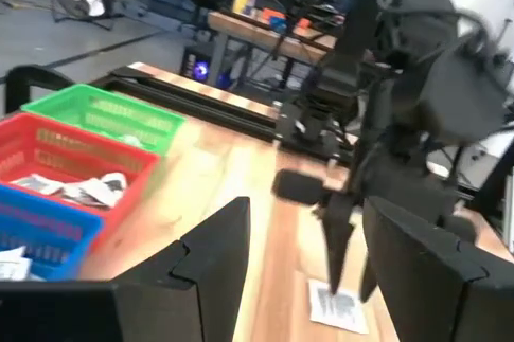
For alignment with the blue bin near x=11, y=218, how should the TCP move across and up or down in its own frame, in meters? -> left by 0.223 meters, then down by 0.085 meters
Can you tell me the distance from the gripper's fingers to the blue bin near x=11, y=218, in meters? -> 0.277 meters
